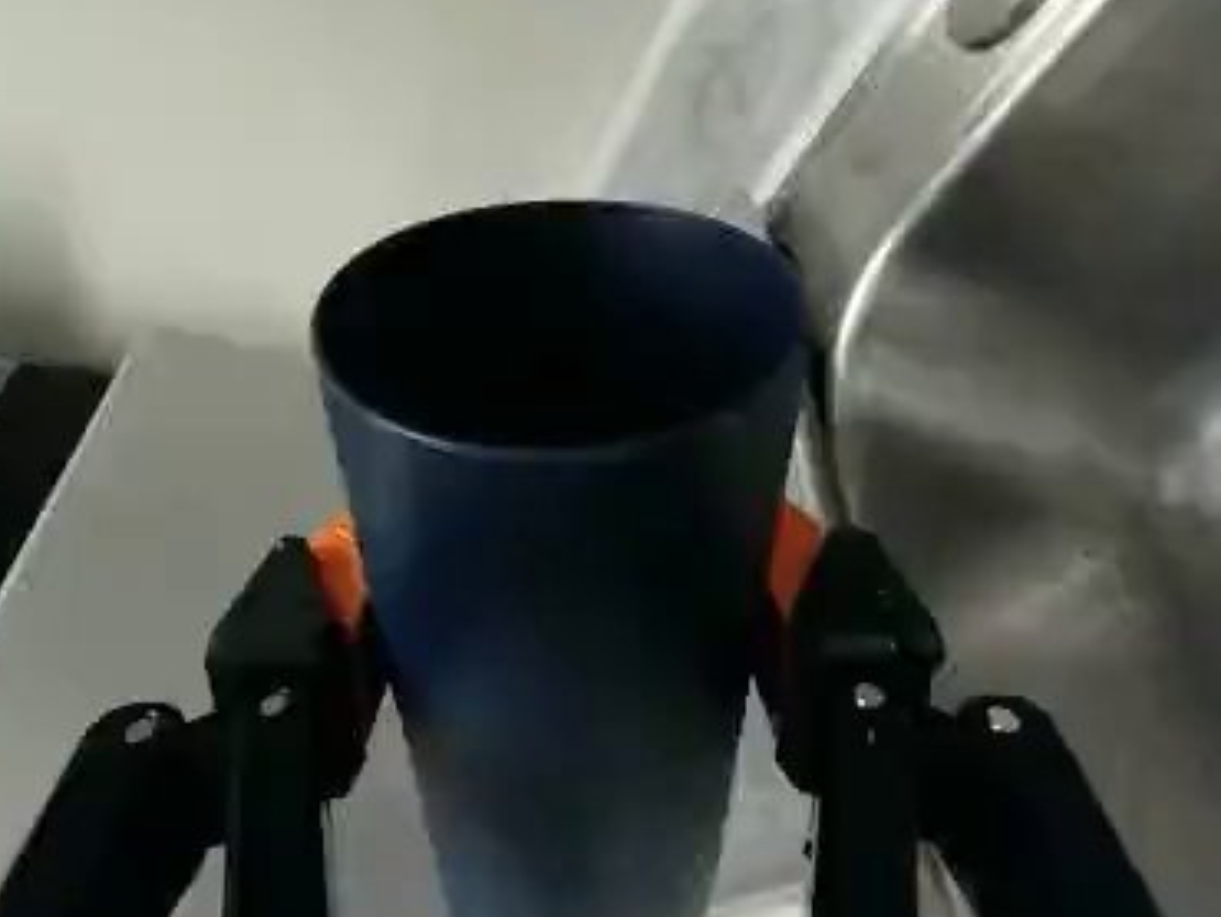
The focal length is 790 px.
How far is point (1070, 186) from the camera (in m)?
0.307
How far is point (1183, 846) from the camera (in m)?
0.259
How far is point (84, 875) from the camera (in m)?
0.098
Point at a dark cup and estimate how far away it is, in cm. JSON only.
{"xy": [559, 384], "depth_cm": 18.3}
